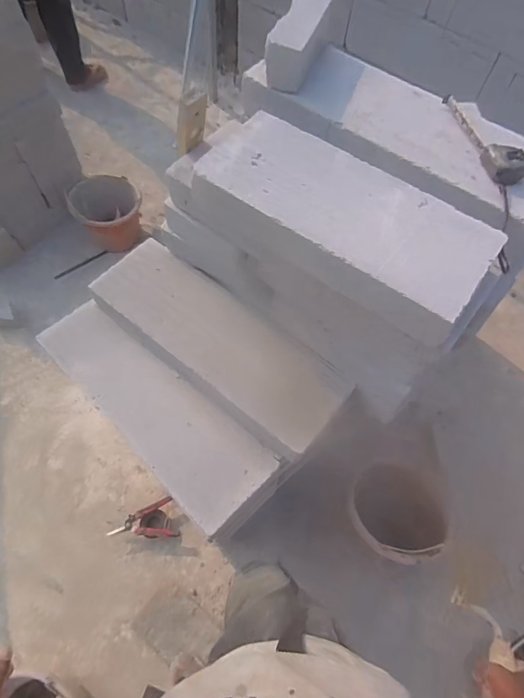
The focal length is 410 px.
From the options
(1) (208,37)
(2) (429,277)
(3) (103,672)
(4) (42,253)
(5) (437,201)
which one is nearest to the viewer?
(2) (429,277)

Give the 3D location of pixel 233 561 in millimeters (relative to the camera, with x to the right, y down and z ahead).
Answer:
(-87, 635, 1173)

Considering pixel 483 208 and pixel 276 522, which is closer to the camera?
pixel 483 208

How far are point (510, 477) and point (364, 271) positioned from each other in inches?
48.36

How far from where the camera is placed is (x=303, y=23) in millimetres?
762

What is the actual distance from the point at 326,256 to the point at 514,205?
0.335m

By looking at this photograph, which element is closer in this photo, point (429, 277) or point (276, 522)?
point (429, 277)

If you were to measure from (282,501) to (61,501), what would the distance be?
0.707 m

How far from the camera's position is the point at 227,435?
85.2 centimetres

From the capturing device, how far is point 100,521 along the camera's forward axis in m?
1.249

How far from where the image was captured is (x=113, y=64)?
92.00 inches

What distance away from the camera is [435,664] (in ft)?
3.600

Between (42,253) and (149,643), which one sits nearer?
(149,643)

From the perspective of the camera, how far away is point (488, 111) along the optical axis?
161.1 cm

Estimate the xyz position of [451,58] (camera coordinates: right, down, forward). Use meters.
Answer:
(0.709, -1.083, 1.601)

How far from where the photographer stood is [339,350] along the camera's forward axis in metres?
0.826

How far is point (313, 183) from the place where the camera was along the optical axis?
68.1 cm

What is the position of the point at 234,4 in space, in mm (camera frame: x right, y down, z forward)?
(-145, -1745, 2159)

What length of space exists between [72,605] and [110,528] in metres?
0.229

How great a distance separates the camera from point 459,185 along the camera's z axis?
0.690 metres

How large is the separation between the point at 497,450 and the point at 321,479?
666 millimetres

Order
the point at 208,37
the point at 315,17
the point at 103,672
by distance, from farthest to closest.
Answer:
the point at 208,37 → the point at 103,672 → the point at 315,17

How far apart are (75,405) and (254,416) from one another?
88.6 cm
